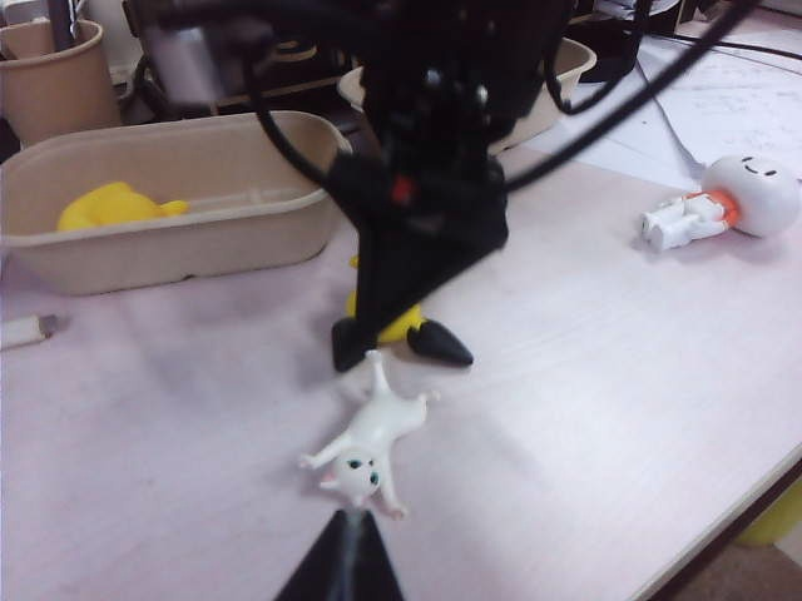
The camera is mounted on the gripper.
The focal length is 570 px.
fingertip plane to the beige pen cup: 10.7 in.
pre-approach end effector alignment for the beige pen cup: Left: 7.6 in, up: 1.0 in.
